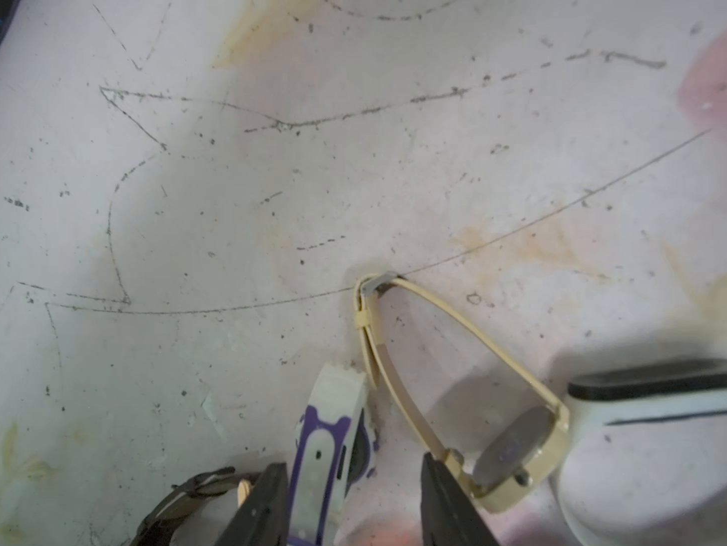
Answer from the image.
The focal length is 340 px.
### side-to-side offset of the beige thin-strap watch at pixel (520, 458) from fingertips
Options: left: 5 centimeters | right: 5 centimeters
right: 5 centimeters

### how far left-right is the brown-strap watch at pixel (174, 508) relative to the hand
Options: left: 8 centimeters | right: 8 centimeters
left: 8 centimeters

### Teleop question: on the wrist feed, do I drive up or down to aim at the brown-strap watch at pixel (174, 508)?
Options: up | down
down

